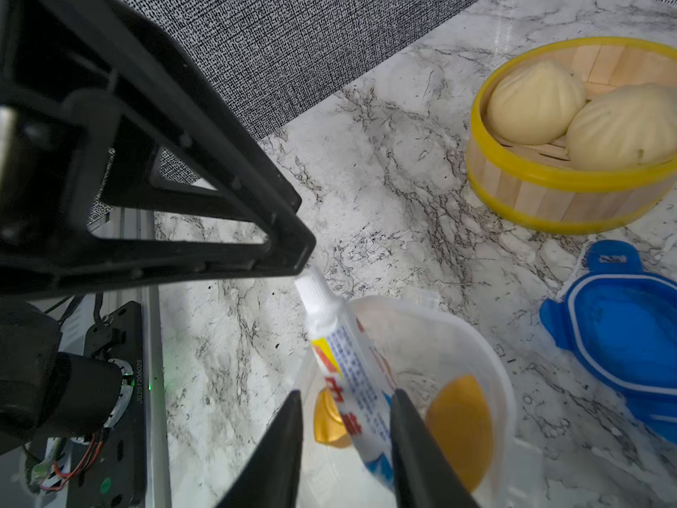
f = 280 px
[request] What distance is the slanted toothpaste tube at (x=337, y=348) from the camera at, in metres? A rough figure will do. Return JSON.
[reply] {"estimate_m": 0.10}
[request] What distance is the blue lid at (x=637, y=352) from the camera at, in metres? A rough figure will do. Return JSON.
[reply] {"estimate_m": 0.19}
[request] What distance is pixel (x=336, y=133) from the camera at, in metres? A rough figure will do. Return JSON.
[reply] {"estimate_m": 0.41}
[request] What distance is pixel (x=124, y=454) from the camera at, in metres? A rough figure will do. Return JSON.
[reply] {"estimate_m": 0.27}
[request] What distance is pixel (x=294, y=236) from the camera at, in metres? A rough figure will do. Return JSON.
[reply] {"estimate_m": 0.09}
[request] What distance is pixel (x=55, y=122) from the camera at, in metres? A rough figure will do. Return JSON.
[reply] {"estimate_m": 0.06}
